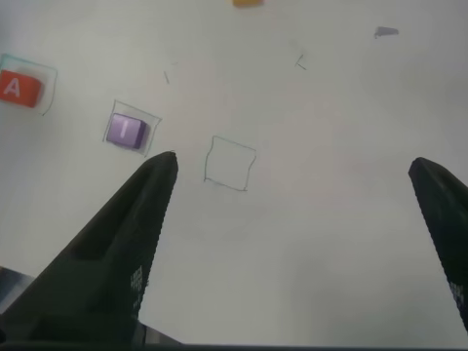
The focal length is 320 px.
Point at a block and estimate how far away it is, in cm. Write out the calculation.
Location: (19, 88)
Edge pixels: (14, 102), (22, 74)
Span in the image = √((22 − 14)² + (102 − 74)²) = 29 px
True span ≈ 2.9 cm
Depth = focal length × true span ÷ span in the image = 320 × 2.9 ÷ 29 = 32.0 cm
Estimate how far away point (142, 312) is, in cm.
33.1
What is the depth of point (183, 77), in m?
0.34
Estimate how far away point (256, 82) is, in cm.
34.7
